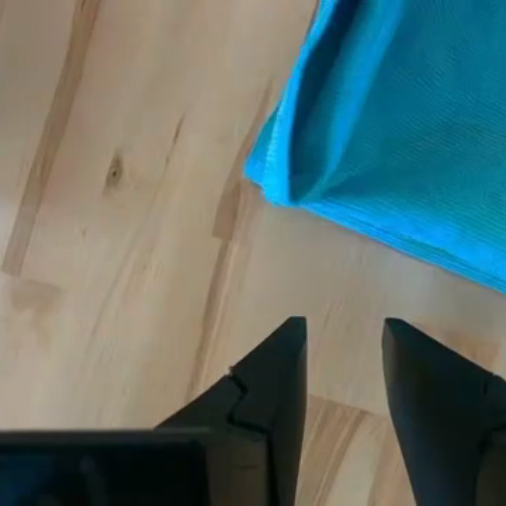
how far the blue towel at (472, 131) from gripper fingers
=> Something like 14.6 centimetres.
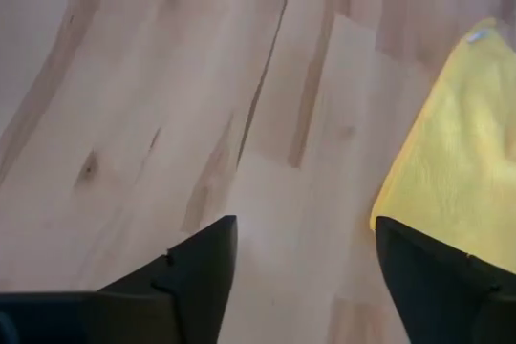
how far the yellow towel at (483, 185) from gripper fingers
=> Something like 24.3 centimetres.
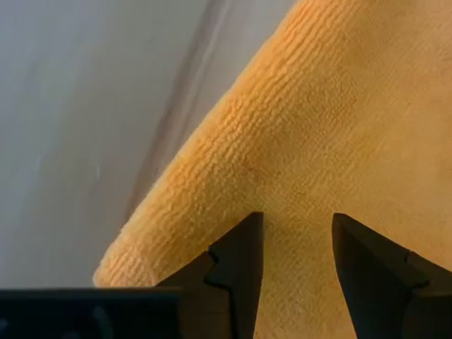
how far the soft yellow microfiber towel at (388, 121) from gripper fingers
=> Something like 5.2 centimetres.
